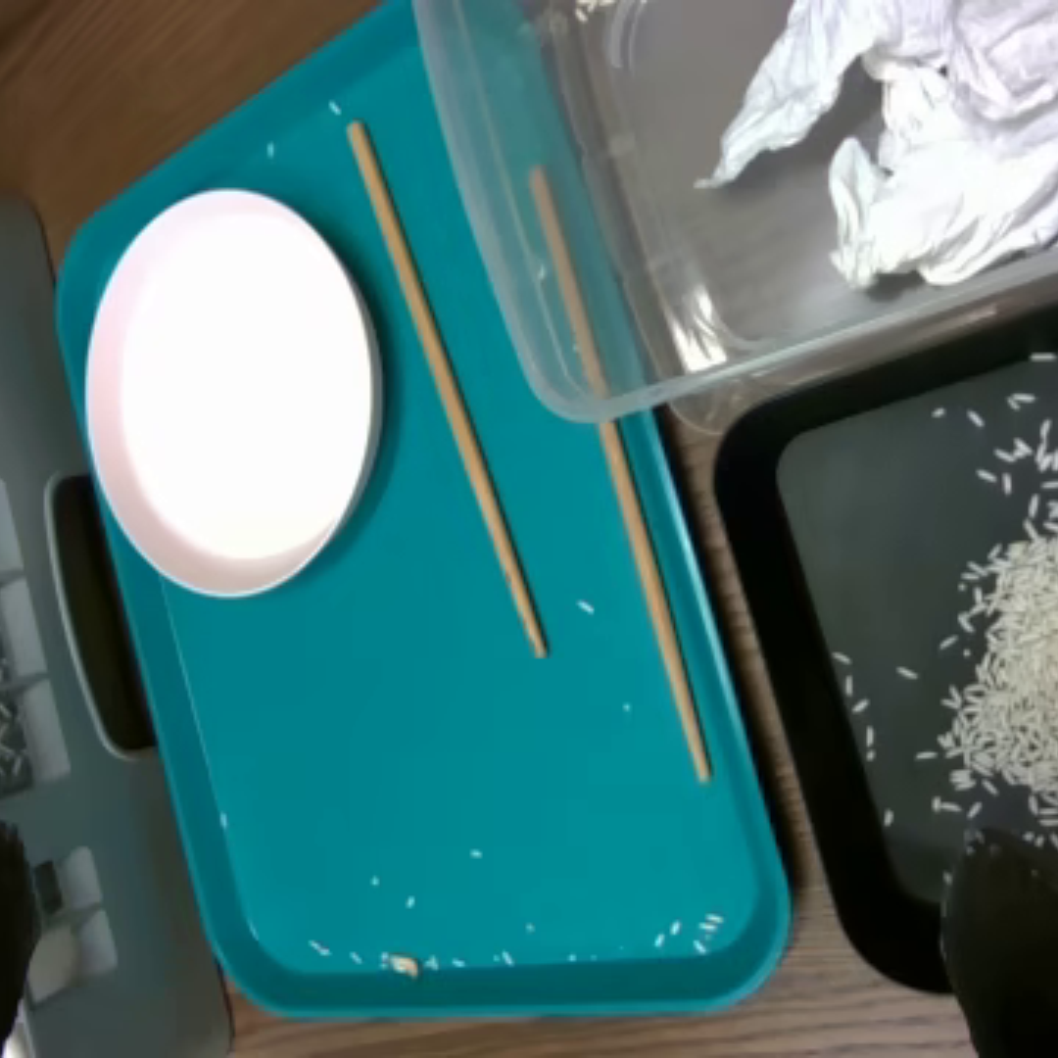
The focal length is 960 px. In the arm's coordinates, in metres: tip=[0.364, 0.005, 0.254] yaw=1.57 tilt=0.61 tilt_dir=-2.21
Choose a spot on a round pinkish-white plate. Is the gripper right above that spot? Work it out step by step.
Round pinkish-white plate: pixel (236, 380)
Spot straight below the gripper: (872, 575)
Gap right in the image: about -0.290 m
Gap up in the image: about 0.075 m
Image right, in the arm's axes = (cos(yaw), sin(yaw)) = (cos(1.57), sin(1.57)) = (0.001, 1.000)
Image up, in the arm's axes = (-sin(yaw), cos(yaw)) = (-1.000, 0.001)
Move = gap right * image right + gap up * image up = -0.290 * (0.001, 1.000) + 0.075 * (-1.000, 0.001) = (-0.075, -0.290) m
Target = tip + move = (0.364, 0.005) + (-0.075, -0.290) = (0.289, -0.285) m
Distance to move = sqrt((-0.075)^2 + (-0.290)^2) = 0.300 m
Lined up (within 0.02 m)? 0.300 >= 0.02, so no
